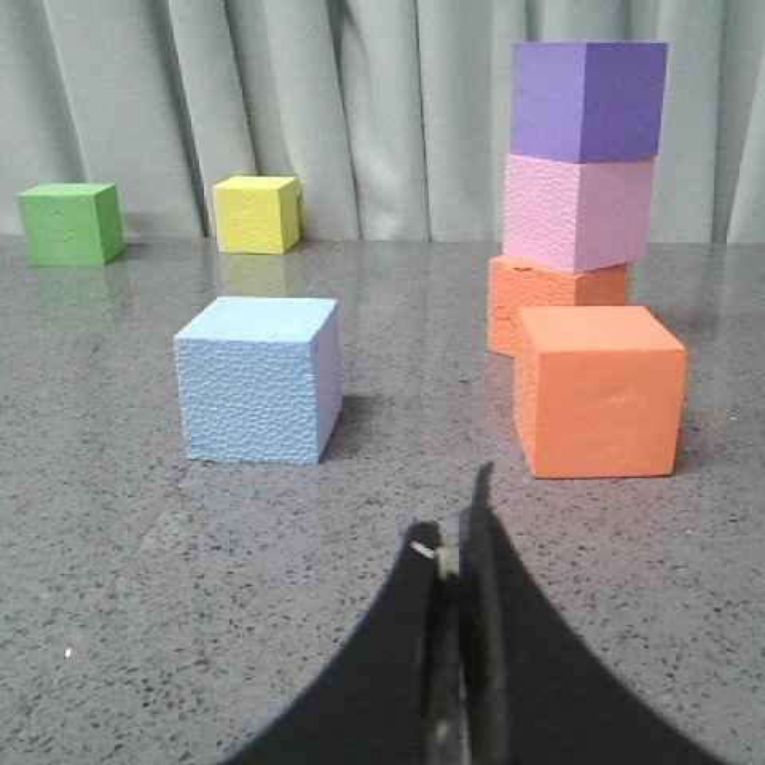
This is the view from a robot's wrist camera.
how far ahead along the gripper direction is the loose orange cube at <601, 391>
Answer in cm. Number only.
20.6

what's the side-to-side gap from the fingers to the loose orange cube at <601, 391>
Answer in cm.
right: 6.3

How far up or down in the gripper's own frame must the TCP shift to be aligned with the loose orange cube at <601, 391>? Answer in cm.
down: 5.5

